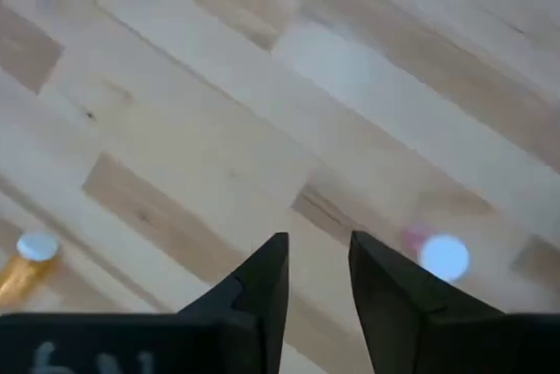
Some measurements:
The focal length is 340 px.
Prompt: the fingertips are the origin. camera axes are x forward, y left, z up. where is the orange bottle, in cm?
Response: 16.6, 22.3, -4.4

